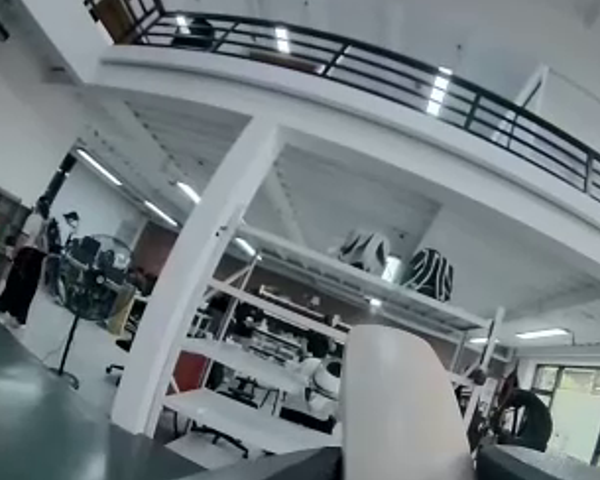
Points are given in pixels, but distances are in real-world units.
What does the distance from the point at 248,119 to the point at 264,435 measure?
7.501 ft

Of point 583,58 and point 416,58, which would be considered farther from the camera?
point 416,58

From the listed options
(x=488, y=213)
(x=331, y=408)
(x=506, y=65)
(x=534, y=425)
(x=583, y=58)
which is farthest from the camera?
(x=506, y=65)

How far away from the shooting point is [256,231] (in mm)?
2119

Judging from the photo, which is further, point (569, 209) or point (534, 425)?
point (569, 209)

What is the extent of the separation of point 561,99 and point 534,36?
1444mm

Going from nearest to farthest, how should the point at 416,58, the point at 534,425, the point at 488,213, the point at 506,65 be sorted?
the point at 534,425 < the point at 488,213 < the point at 506,65 < the point at 416,58

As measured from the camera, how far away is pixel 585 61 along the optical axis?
98.21 inches

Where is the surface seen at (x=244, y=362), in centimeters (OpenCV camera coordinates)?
(-40.7, 81.2, 199.0)

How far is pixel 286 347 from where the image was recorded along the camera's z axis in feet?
20.200

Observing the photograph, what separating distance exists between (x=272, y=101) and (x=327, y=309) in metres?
5.088

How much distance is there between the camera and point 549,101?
8.026ft

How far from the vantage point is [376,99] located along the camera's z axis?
2124mm

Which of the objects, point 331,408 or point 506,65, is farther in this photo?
point 506,65

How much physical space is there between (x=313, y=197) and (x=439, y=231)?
5.337ft

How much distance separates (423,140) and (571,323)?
3.478 m

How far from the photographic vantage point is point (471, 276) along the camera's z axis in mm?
3255

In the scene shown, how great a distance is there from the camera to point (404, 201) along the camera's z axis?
9.225ft

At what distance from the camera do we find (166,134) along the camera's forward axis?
4.112 meters

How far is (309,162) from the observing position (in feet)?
10.177

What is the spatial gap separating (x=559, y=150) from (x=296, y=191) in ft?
9.684

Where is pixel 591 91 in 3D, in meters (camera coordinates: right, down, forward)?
(3.238, -2.068, 2.365)

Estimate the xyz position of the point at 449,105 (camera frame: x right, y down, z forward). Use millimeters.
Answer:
(1283, -1319, 2474)
